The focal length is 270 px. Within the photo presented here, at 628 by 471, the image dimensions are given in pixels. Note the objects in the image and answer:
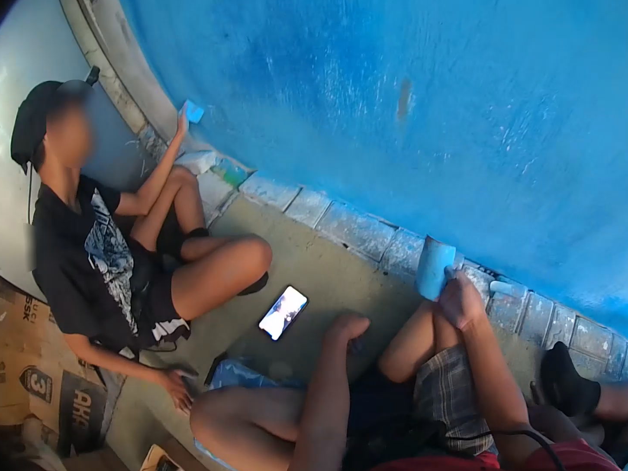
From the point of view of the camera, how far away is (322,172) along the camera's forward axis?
0.734 metres

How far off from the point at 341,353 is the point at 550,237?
1.633 feet

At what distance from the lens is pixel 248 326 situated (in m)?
0.660

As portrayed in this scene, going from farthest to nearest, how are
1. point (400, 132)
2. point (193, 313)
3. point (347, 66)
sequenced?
point (193, 313) > point (400, 132) > point (347, 66)

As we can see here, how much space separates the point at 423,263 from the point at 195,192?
74.0cm

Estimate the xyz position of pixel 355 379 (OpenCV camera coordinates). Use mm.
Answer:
(82, 313, 512)

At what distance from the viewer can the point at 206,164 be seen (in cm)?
103.8

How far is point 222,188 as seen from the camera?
0.986m

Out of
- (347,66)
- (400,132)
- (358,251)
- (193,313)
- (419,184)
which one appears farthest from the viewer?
(358,251)

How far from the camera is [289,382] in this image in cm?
49.9

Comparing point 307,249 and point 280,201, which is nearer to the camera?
point 307,249

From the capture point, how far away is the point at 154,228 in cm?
75.3

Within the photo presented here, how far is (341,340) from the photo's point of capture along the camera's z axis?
1.686ft

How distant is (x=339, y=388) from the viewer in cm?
41.1

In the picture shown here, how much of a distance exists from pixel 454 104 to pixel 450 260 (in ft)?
0.936

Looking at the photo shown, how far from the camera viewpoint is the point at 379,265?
68.7 cm

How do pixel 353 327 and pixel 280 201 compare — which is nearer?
pixel 353 327

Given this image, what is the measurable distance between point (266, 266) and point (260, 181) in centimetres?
41.2

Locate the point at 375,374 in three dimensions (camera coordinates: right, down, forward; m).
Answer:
(0.123, 0.298, 0.498)

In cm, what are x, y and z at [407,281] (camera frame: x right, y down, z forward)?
(24.2, 12.1, 65.2)

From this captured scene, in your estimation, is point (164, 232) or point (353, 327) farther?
point (164, 232)

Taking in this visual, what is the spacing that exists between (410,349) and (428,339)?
0.145ft

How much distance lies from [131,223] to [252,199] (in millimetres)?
463
